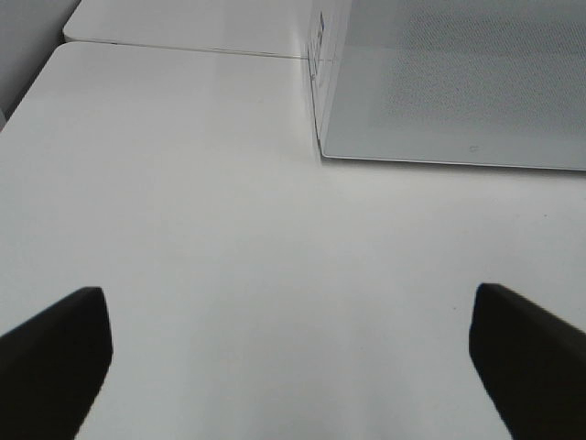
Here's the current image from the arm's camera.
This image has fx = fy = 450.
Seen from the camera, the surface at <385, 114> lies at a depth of forty-six centimetres.
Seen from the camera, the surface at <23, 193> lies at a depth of forty-six centimetres.
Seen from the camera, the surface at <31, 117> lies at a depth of fifty-four centimetres.
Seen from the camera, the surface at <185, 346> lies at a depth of thirty-six centimetres.
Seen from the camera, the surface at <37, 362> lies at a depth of nine centimetres.
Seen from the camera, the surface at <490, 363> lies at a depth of eleven centimetres.
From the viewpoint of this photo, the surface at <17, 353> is eight centimetres away.
